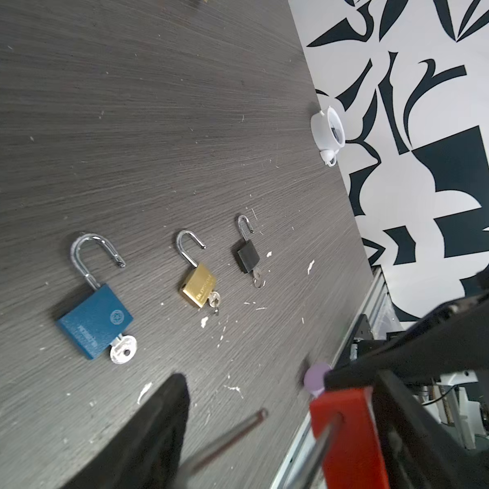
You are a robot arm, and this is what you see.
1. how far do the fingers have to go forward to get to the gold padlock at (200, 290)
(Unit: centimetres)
16.0 centimetres more.
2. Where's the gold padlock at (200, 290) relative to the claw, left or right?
Looks like left.
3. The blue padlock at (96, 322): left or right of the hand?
I'm going with left.
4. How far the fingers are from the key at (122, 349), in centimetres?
About 16.8 centimetres.
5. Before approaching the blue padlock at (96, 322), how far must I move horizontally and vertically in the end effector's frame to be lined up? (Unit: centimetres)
It's 12.6 centimetres left and 5.1 centimetres down in the gripper's frame.
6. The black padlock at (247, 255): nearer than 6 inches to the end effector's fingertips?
No.
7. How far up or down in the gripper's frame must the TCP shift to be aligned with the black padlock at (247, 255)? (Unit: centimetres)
Shift 8.5 centimetres down.
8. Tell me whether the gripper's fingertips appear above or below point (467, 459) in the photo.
In the photo, the gripper's fingertips are above point (467, 459).
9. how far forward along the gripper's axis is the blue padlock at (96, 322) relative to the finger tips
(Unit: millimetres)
86 millimetres in the pointing direction.
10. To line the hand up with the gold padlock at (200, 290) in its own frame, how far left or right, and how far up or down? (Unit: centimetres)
You'd move 7.5 centimetres left and 8.1 centimetres down.
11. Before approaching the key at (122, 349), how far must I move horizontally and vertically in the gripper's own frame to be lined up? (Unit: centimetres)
To line the gripper up with the key at (122, 349) in its own frame, it should move 11.7 centimetres left and 8.0 centimetres down.
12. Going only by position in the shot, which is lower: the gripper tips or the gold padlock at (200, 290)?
The gripper tips are lower in the shot.
